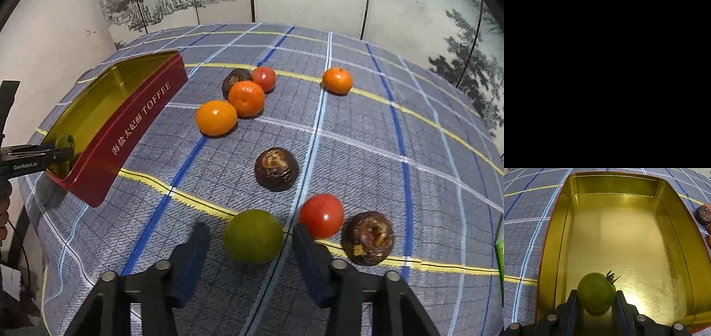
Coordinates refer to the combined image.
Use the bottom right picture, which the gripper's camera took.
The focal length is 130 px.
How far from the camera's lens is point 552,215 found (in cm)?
12.6

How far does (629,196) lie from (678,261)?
0.475 feet

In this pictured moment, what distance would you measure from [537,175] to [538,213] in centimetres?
20.5

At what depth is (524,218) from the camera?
19.3 centimetres

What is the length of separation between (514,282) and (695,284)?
0.24 meters

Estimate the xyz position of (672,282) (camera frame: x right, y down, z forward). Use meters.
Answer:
(0.086, 0.038, 0.147)

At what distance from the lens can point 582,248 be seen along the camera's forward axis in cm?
16.4

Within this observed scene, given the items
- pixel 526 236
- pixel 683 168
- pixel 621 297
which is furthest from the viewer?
pixel 683 168

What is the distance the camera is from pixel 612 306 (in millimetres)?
130

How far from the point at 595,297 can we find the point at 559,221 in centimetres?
10.7

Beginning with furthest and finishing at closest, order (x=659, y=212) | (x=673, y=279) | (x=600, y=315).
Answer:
(x=659, y=212) > (x=673, y=279) > (x=600, y=315)

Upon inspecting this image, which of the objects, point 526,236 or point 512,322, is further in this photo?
point 526,236

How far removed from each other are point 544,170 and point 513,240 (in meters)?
0.28

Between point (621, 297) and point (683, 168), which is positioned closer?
point (621, 297)

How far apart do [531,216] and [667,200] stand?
0.25 m

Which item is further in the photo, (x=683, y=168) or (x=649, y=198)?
(x=683, y=168)

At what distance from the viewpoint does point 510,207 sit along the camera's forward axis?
8.32 inches

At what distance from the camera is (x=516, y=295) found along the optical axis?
12.6 cm

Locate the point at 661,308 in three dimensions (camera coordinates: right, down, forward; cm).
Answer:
(6.6, 6.5, 13.0)

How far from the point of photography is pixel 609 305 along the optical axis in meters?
0.11

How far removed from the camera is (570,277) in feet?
0.47

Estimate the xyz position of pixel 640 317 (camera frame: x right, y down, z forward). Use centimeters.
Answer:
(2.3, 4.3, 7.4)

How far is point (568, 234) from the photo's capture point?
0.568 ft
